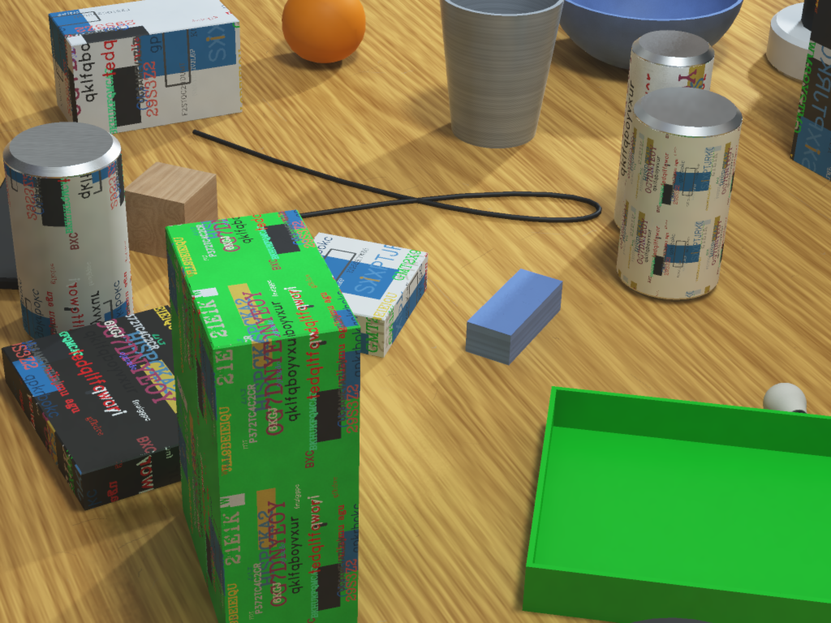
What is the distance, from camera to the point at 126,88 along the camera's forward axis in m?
1.191

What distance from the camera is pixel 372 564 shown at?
2.636 ft

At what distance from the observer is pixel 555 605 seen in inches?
30.42

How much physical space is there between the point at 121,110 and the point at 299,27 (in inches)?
6.89

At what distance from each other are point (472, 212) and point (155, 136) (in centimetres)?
25.8

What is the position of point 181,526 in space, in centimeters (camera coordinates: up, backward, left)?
(-11.0, -82.4, 12.0)

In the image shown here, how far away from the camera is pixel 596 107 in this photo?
4.162 ft

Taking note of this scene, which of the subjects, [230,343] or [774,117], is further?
[774,117]

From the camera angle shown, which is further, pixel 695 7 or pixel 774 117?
pixel 695 7

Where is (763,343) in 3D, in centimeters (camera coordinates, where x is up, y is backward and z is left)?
(-2.0, -98.5, -21.2)

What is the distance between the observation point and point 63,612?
30.23 inches

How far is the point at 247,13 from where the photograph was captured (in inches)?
55.70

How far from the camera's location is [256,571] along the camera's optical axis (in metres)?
0.729

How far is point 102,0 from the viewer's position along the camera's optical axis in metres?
1.432

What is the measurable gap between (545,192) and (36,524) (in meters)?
0.466

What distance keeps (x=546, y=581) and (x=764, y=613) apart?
4.05 inches

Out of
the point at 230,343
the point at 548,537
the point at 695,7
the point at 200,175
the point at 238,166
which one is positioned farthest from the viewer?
the point at 695,7
